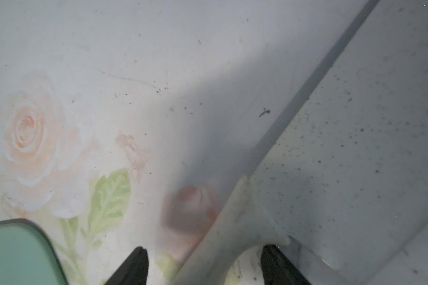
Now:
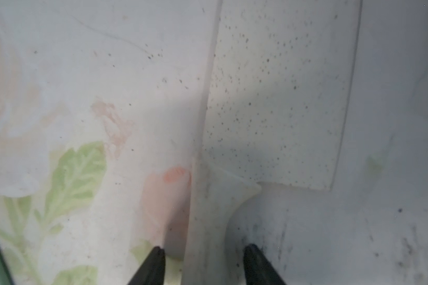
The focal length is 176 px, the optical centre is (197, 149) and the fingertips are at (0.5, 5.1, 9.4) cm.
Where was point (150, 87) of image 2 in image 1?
[160, 116]
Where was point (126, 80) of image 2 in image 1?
[140, 114]
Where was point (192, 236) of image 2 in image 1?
[207, 244]
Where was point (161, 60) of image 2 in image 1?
[167, 93]
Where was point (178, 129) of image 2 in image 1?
[187, 151]
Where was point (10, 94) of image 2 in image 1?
[58, 136]
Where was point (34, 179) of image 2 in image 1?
[79, 202]
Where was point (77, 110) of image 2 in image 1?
[106, 144]
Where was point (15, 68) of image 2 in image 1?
[60, 116]
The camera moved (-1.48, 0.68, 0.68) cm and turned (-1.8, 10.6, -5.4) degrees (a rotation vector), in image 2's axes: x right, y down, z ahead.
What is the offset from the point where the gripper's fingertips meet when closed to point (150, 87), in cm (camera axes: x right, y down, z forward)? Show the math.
In image 1: (160, 116)
Lens distortion: small
Corrected for the turn = (160, 116) rotated by (1.8, -10.6, 5.4) degrees = (128, 103)
Parallax in x = 128 − 150 = -22 px
Pixels from centre = 128 − 197 = -69 px
Depth = (focal length × move right − pixels from centre × move ahead) ÷ parallax = (176 × (-1.48) − (-69) × 0.68) ÷ (-22) = (-260.48 − (-46.92)) ÷ (-22) = -213.56 ÷ (-22) = 9.7 cm
Right of the camera ≈ -2.6 cm
Down from the camera ≈ -3.2 cm
Offset = (right, down, depth) − fingertips = (-2.6, -3.2, 9.7) − (0.5, 5.1, 9.4) = (-3.1, -8.3, 0.3) cm
Between the fingers? no
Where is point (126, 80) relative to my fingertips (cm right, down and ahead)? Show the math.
In image 1: (140, 114)
Lens distortion: small
Corrected for the turn = (140, 114) rotated by (1.8, -10.6, 5.4) degrees = (105, 98)
Parallax in x = 105 − 126 = -21 px
Pixels from centre = 105 − 197 = -92 px
Depth = (focal length × move right − pixels from centre × move ahead) ÷ parallax = (176 × (-1.48) − (-92) × 0.68) ÷ (-21) = (-260.48 − (-62.56)) ÷ (-21) = -197.92 ÷ (-21) = 9.4 cm
Right of the camera ≈ -3.8 cm
Down from the camera ≈ -3.4 cm
Offset = (right, down, depth) − fingertips = (-3.8, -3.4, 9.4) − (0.5, 5.1, 9.4) = (-4.3, -8.5, 0.0) cm
Between the fingers? no
